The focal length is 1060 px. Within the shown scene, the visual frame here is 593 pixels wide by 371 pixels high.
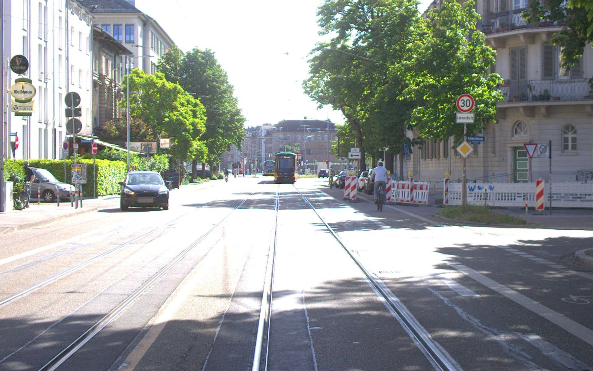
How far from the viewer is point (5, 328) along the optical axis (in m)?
10.1

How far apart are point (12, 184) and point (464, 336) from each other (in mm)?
28680

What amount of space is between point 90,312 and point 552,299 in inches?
214

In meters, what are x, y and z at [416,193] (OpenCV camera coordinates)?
(5.62, 0.52, 48.88)

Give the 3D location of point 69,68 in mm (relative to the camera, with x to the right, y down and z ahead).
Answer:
(-16027, -7981, 75254)

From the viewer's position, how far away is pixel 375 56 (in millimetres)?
57213

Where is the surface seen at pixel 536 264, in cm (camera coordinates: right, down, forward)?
(413, 140, 1803)

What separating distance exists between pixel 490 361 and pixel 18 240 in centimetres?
1682

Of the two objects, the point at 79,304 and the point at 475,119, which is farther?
the point at 475,119

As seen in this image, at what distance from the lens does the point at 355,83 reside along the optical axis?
56.8 metres

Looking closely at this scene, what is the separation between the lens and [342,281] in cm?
1470

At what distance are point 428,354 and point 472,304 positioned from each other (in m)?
3.31

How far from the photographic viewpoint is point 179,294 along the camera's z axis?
13.0m

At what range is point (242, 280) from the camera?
14756 millimetres

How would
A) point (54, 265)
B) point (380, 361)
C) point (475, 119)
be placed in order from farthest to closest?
point (475, 119)
point (54, 265)
point (380, 361)

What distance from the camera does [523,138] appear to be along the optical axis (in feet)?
164

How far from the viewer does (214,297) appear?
1270 centimetres

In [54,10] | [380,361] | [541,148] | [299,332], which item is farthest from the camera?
[54,10]

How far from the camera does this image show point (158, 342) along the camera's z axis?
9376 millimetres

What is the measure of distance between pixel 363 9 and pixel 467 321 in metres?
49.9

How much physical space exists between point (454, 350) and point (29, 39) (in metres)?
57.2

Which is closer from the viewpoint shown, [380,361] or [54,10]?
[380,361]

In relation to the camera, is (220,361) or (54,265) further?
(54,265)
